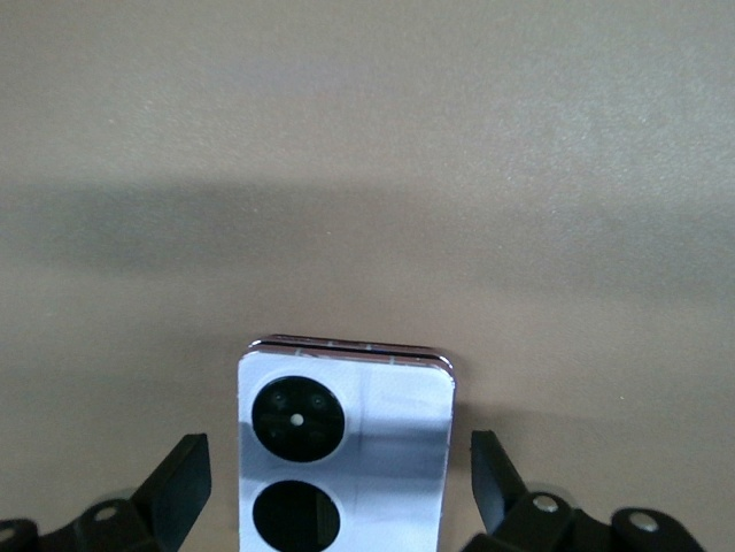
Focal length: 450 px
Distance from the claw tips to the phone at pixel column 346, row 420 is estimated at 23 mm.
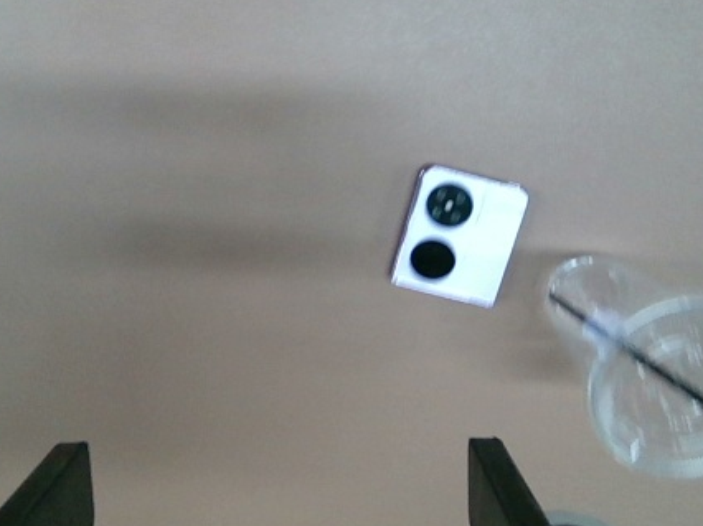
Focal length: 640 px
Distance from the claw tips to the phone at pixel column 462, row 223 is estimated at 300 mm.
